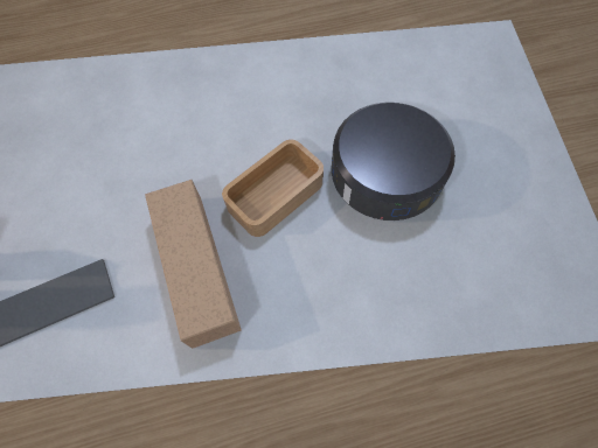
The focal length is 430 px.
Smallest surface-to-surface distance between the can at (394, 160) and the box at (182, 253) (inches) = 3.8
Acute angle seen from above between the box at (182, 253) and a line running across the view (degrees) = 70
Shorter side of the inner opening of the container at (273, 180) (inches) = 1.3
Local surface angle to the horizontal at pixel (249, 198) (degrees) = 0
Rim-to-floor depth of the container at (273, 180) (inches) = 0.6
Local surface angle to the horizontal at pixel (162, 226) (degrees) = 0
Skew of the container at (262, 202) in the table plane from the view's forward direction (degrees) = 50
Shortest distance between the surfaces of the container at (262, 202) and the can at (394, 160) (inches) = 0.3
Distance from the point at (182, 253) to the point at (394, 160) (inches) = 6.0
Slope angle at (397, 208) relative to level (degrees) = 89
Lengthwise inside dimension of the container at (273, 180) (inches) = 2.5
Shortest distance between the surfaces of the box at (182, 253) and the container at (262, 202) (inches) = 0.6
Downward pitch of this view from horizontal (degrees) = 65
